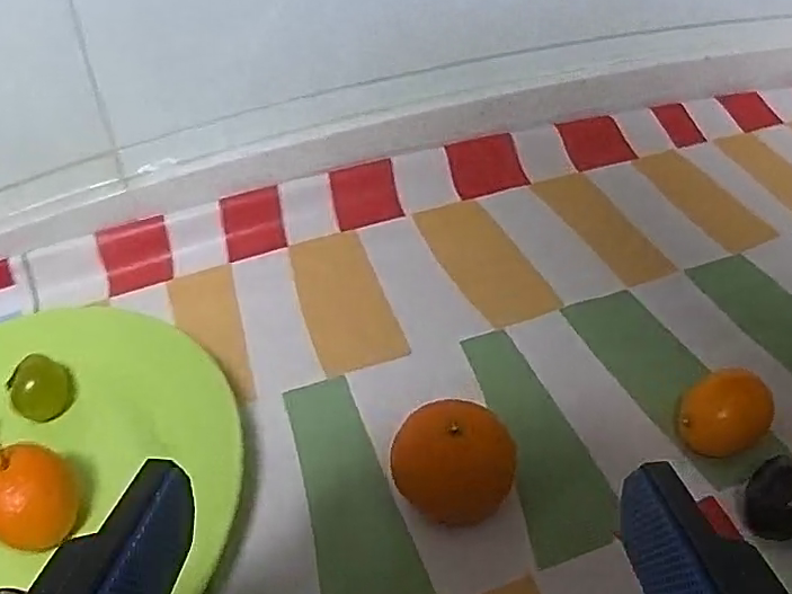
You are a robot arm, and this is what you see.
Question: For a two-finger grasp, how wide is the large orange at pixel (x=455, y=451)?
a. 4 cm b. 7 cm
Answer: a. 4 cm

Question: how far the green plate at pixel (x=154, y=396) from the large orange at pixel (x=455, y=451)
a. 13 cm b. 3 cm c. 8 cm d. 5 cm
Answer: a. 13 cm

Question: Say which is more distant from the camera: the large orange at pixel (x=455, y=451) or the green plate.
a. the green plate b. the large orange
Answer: a. the green plate

